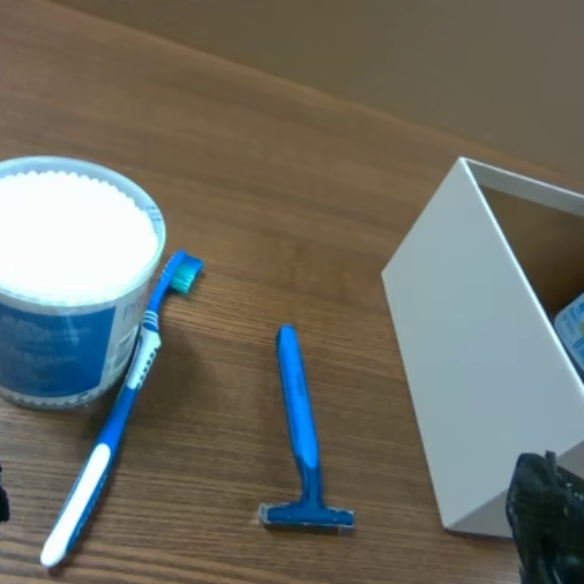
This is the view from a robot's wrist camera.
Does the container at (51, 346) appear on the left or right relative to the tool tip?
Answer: left
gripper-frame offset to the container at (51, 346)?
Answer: 7.9 centimeters to the left, then 3.4 centimeters down, then 10.0 centimeters forward
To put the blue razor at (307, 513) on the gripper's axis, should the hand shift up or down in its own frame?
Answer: down
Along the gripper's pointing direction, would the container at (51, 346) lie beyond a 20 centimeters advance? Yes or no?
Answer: no
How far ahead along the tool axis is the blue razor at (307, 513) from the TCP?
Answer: approximately 9.6 centimeters
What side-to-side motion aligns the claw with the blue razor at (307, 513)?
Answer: 2.2 centimeters to the right
